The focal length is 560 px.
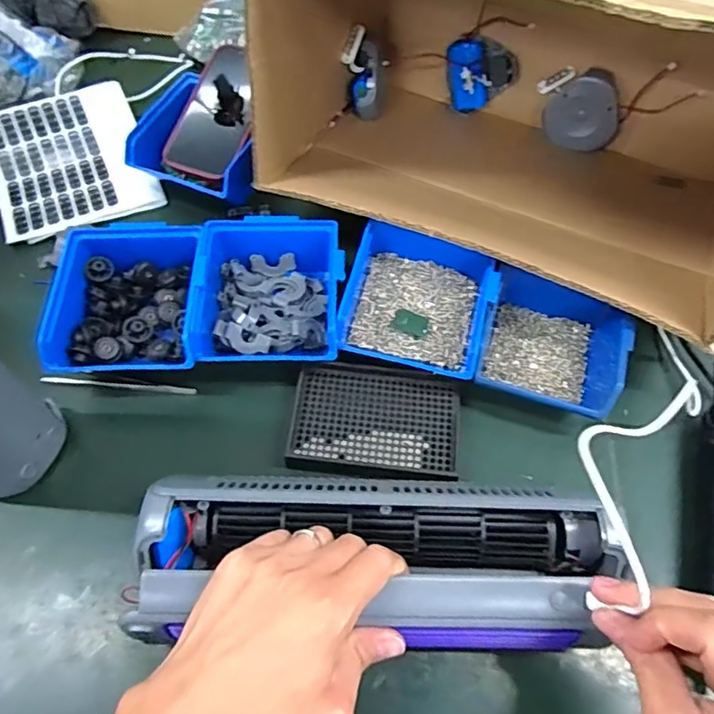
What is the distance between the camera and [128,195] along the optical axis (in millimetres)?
613

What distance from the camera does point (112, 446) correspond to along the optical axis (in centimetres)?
47.7

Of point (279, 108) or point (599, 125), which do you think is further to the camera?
point (599, 125)

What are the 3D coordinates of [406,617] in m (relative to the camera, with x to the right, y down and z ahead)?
(0.029, 0.154, 0.332)

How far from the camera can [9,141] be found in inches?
24.70

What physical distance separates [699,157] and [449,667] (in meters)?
0.556

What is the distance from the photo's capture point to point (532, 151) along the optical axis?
2.119 ft

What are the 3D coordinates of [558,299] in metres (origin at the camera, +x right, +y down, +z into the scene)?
(0.186, -0.053, 0.521)

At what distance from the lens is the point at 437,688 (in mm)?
382

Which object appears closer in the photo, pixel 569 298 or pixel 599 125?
pixel 569 298

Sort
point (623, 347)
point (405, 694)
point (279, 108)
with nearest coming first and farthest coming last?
point (405, 694) → point (623, 347) → point (279, 108)

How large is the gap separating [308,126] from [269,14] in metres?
0.146

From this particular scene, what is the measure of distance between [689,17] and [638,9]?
2.7cm

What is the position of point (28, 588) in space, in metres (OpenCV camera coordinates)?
(-0.240, 0.169, 0.411)

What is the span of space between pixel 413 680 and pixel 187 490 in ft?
0.658

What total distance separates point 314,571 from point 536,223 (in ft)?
1.447

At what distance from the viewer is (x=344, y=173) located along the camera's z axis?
0.580 m

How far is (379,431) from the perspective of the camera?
1.507ft

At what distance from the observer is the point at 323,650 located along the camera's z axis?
0.281 m

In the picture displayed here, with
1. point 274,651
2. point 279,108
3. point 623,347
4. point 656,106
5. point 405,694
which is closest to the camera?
point 274,651

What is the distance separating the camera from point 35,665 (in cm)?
38.5

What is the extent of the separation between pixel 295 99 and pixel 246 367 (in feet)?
0.834

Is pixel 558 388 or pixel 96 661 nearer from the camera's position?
pixel 96 661
